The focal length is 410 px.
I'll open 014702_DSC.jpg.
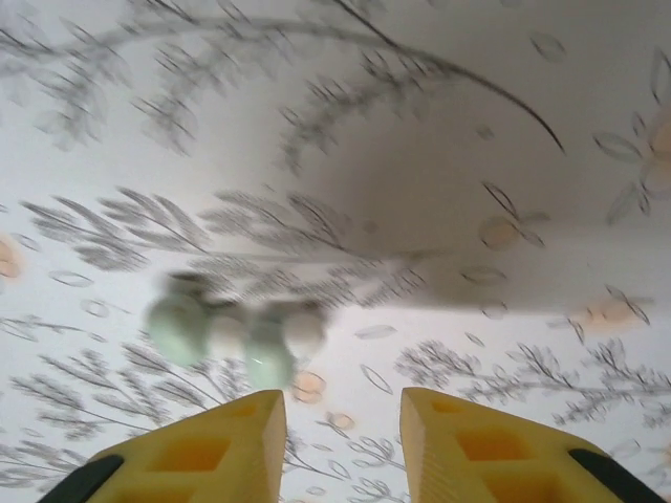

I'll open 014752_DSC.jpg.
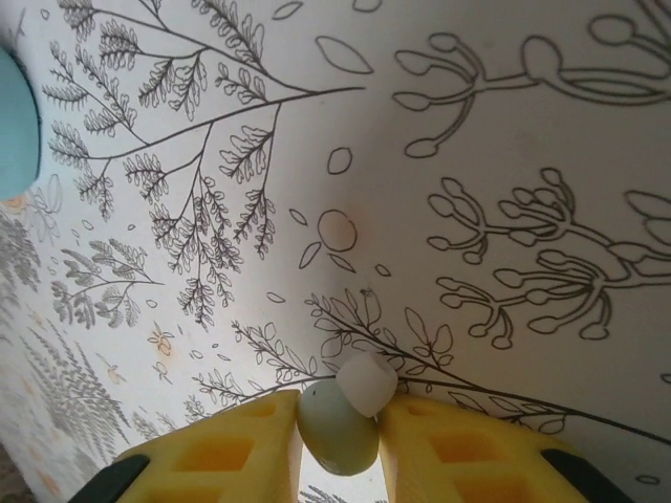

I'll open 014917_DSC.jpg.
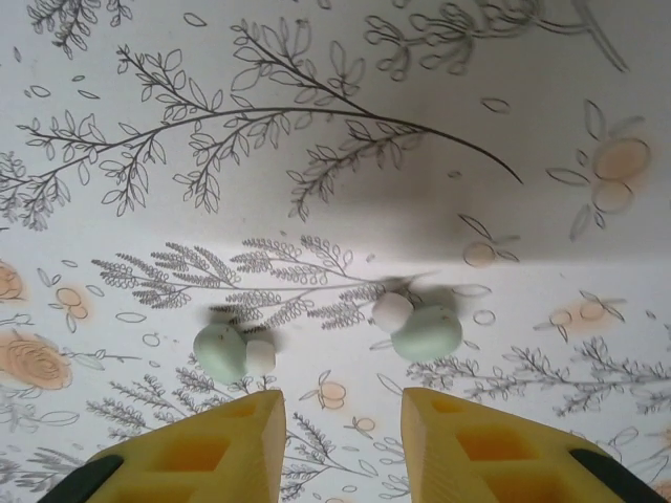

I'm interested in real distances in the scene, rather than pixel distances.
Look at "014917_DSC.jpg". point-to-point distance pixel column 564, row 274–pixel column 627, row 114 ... 2 inches.
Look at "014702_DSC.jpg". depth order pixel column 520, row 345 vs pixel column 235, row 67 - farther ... Pixel column 520, row 345.
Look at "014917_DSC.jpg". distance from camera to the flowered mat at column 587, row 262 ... 5 inches.
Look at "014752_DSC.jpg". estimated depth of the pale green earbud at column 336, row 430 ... 3 inches.
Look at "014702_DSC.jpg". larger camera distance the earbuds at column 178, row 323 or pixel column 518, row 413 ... Pixel column 518, row 413.
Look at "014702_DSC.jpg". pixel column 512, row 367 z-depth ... 5 inches.
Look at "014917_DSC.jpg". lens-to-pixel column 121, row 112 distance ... 4 inches.
